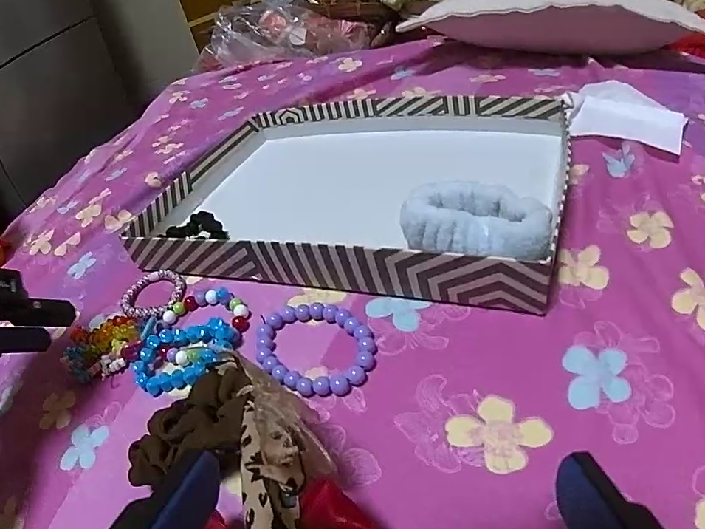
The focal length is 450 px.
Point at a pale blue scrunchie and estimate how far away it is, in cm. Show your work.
Location: (477, 219)
Endpoints: (400, 212), (554, 226)
Size in the image = sqrt((554 - 400)**2 + (226 - 212)**2) = 155 px
True size ~ 8.2 cm
Distance from the camera = focal length * true size / size in the image = 450 * 8.2 / 155 = 23.8 cm
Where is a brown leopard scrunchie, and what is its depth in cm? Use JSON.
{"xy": [227, 430], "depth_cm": 18.5}
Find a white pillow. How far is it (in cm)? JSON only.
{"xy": [558, 16], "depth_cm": 43.3}
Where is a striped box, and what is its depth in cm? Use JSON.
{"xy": [404, 275], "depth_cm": 24.5}
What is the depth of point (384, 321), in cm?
25.4
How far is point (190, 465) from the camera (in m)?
0.10
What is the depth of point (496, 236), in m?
0.22
